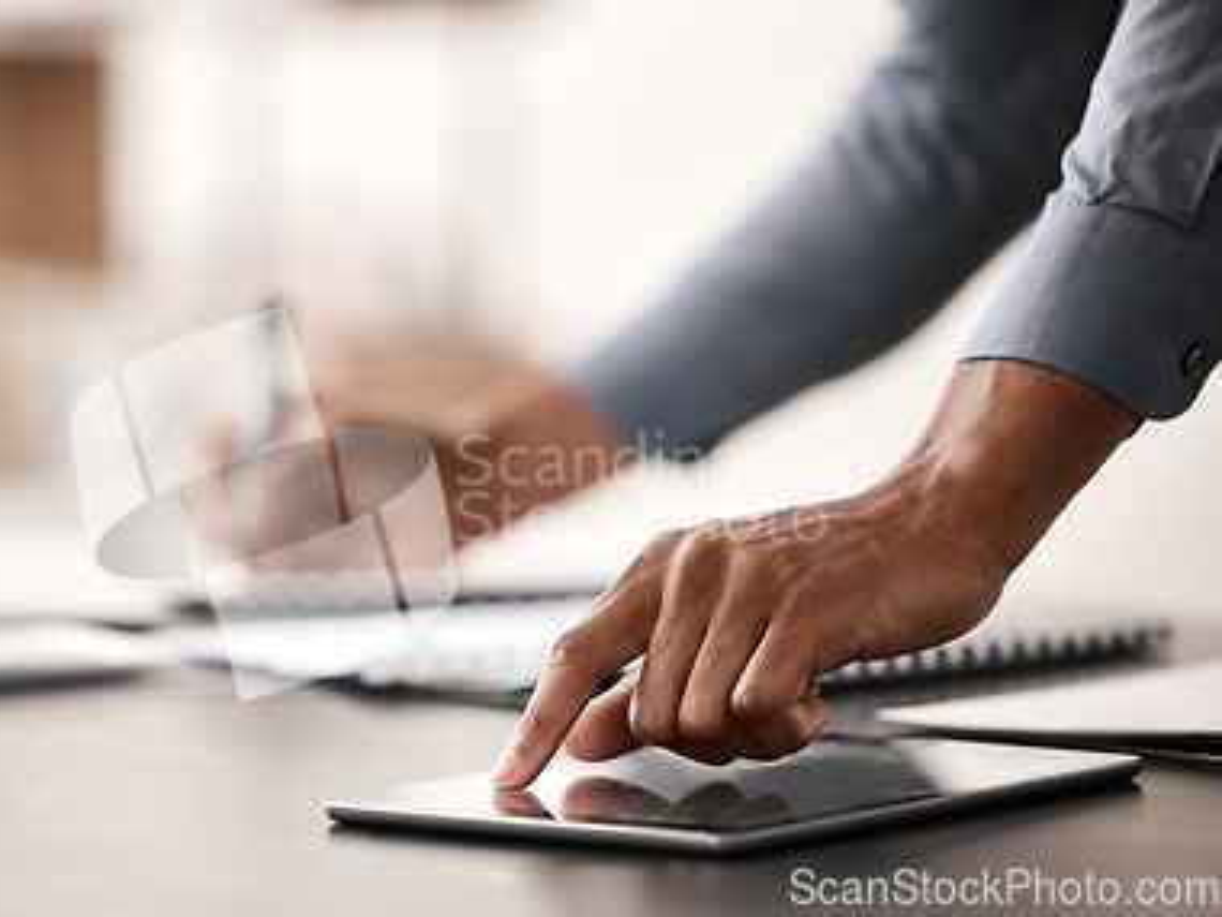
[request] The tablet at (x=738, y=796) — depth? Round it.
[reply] The tablet at (x=738, y=796) has a depth from the camera of 0.78 m.
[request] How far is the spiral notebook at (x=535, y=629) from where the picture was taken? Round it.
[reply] Measured from the camera, the spiral notebook at (x=535, y=629) is 1.10 m away.
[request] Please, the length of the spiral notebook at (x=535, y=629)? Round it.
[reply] At its longest, the spiral notebook at (x=535, y=629) measures roughly 0.34 m.
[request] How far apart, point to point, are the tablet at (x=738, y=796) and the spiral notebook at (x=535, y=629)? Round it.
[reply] The tablet at (x=738, y=796) and the spiral notebook at (x=535, y=629) sit about 0.33 m from each other.
